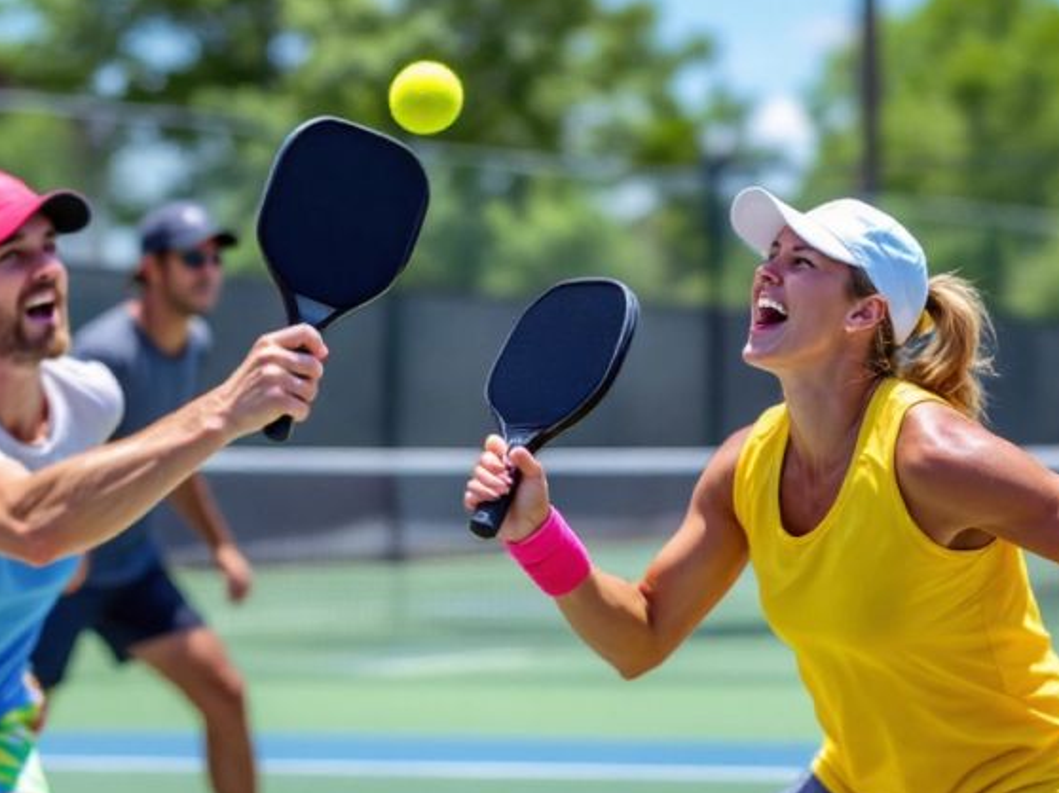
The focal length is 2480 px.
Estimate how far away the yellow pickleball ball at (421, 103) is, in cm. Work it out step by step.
Edges: (386, 98), (465, 98)
Physical span ≈ 13.5 cm
Span in pixels = 465 - 386 = 79 px
Distance = focal length * physical span / span in pixels = 2480 * 13.5 / 79 = 423.8 cm
